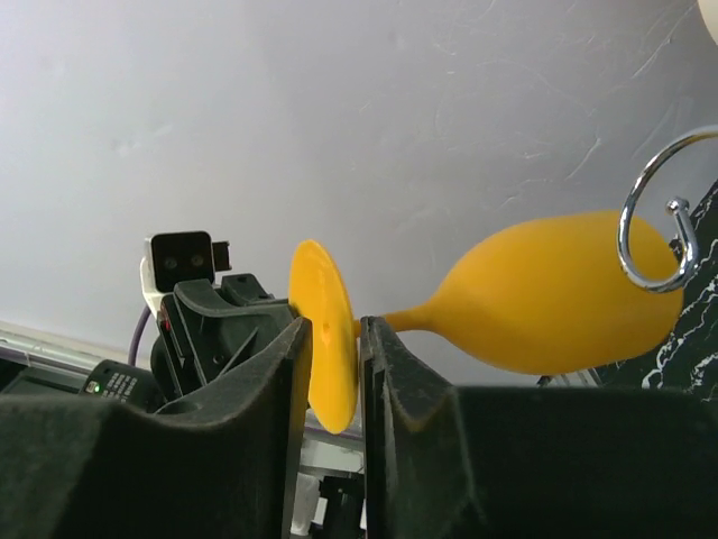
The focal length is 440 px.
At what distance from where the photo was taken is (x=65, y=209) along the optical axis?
635mm

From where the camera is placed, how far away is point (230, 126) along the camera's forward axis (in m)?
0.56

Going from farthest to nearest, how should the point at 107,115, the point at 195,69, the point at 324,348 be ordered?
the point at 107,115 → the point at 195,69 → the point at 324,348

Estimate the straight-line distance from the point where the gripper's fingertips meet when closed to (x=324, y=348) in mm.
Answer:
12

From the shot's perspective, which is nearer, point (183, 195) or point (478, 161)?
point (478, 161)

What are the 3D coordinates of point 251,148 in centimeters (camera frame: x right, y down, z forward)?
(-14.0, -16.2, 57.2)

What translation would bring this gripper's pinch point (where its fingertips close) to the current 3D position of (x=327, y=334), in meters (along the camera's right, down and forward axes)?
(-0.003, 0.004, 0.005)

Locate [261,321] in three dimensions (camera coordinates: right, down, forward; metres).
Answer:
(-0.047, 0.023, 0.214)

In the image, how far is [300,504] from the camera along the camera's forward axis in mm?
496

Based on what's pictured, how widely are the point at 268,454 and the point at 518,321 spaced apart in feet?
0.39

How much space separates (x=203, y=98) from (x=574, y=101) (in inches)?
17.68

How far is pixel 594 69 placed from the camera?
0.50 metres

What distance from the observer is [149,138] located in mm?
575

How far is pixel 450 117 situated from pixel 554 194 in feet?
0.57

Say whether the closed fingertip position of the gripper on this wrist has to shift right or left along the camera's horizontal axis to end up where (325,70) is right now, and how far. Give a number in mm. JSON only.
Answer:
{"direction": "left", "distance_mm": 32}

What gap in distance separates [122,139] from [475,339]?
0.58 meters

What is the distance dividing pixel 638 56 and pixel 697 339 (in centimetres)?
32.2

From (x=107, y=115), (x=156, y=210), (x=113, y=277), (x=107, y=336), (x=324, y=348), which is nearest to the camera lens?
(x=324, y=348)

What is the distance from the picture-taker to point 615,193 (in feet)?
1.86

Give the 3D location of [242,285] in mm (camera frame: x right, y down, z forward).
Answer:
(-75, 8, 285)

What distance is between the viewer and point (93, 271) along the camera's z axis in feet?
2.25

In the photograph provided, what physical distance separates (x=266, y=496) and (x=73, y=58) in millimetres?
638

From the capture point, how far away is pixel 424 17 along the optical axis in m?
0.48

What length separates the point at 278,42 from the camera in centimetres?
50.8

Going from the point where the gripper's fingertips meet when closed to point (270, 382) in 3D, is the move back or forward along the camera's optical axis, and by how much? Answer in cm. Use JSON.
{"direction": "back", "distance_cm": 6.3}
